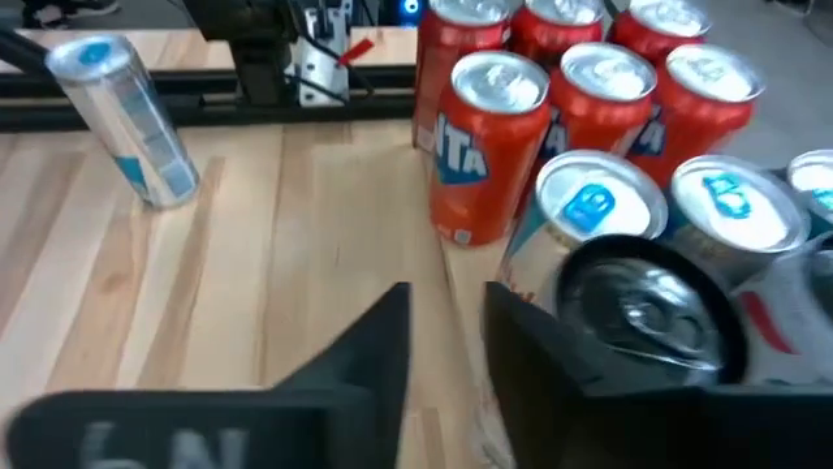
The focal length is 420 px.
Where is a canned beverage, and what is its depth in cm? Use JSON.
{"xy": [94, 64], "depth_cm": 27.7}
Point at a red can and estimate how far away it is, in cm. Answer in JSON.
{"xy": [492, 117], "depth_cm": 22.2}
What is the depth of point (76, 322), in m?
0.311
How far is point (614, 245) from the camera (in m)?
0.129
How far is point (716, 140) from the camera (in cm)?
25.1
